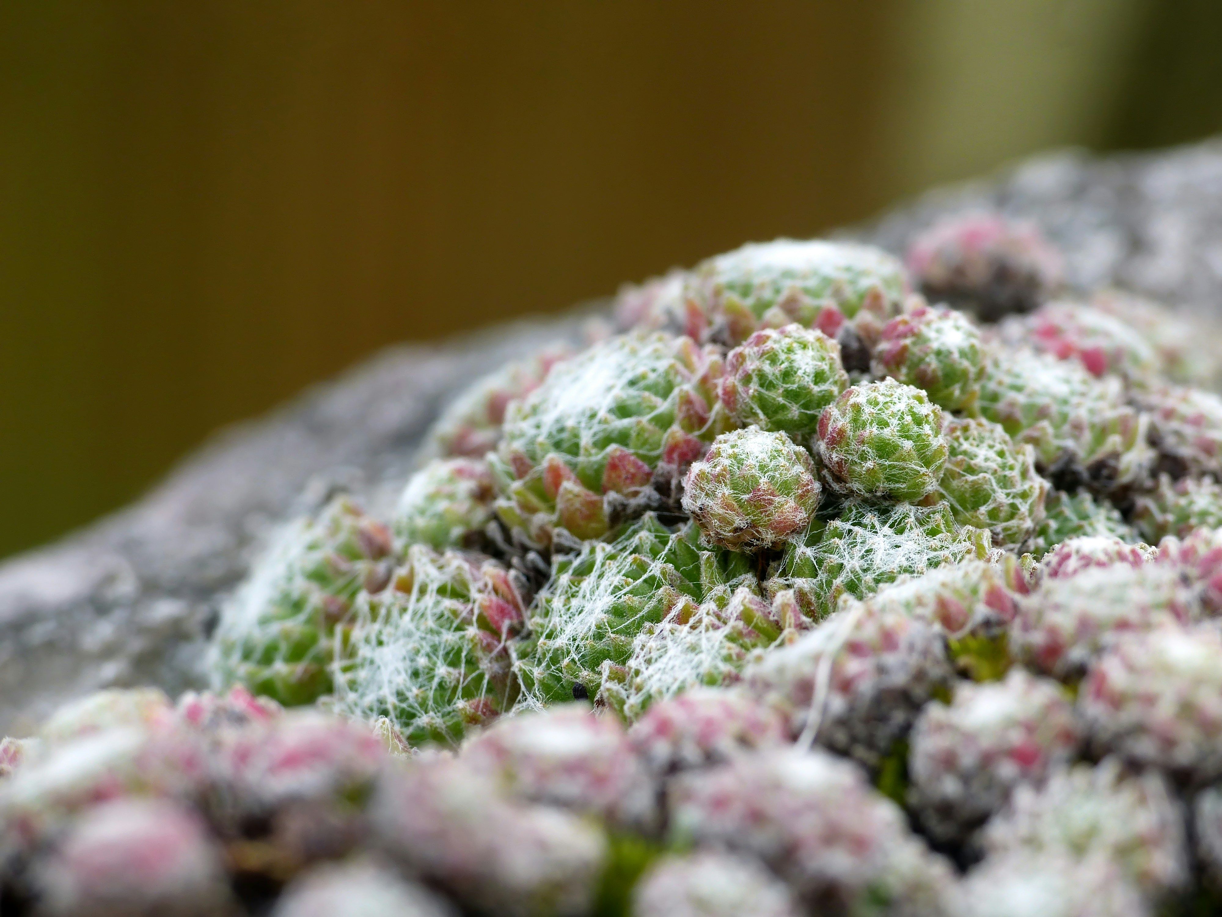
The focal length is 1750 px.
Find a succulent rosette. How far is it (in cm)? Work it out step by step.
Position in the image: (617, 604)
Endpoints: (517, 673), (722, 550)
Apparent span = √((722 - 517)² + (673 - 550)²) = 239 px
True span ≈ 2.3 cm
Depth = focal length × true span / apparent span = 1750 × 2.3 / 239 = 16.8 cm
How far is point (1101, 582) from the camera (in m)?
0.14
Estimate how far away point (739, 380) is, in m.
0.17
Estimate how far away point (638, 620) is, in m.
0.17
